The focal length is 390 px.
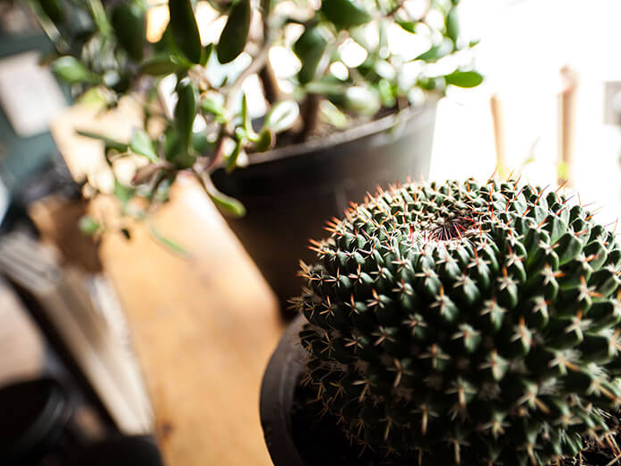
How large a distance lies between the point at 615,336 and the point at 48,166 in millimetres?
4806

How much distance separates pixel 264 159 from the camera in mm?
546

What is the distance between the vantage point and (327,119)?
0.79m

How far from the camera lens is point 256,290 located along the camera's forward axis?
0.82 meters

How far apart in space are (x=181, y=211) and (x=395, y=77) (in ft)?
2.84

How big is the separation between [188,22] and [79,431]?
191cm

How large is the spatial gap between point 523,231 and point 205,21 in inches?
33.0

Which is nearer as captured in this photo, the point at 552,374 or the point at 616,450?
the point at 552,374

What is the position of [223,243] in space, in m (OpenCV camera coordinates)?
(-0.23, 0.03, 1.02)

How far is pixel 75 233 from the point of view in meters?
1.16

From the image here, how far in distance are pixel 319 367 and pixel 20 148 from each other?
17.6 ft

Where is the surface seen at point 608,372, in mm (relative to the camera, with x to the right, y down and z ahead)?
(198, 93, 267)

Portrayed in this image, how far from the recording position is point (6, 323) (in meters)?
2.91

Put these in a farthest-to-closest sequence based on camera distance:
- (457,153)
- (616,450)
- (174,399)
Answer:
1. (457,153)
2. (174,399)
3. (616,450)

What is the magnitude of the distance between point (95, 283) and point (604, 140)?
5.85 ft

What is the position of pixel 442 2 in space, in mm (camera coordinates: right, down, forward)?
(178, -312, 536)

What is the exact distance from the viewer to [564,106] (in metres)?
0.81

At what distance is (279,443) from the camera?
33 cm

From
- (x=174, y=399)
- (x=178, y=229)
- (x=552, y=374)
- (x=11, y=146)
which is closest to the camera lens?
(x=552, y=374)

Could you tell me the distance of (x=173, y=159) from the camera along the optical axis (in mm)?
373

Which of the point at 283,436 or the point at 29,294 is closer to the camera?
the point at 283,436

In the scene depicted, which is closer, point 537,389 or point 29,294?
point 537,389

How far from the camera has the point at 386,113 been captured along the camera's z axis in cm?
70
